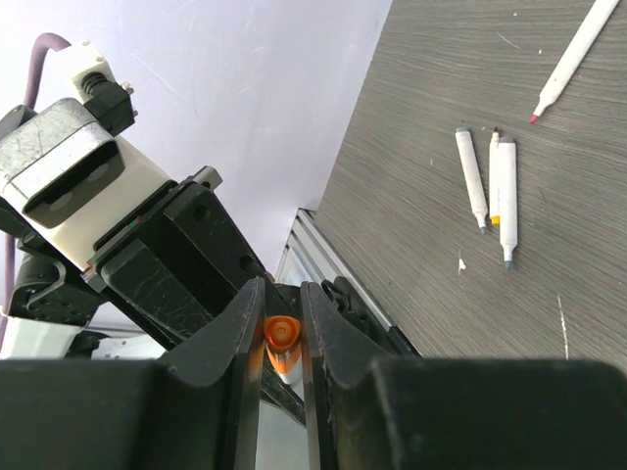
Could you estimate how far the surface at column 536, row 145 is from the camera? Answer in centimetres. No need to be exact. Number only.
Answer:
35
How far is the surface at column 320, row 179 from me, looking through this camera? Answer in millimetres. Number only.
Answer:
736
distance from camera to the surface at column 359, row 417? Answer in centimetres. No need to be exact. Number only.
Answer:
5
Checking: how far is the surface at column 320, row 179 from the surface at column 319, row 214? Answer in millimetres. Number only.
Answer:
84
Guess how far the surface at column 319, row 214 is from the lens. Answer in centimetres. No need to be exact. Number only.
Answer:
68
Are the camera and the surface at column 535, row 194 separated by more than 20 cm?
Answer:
yes
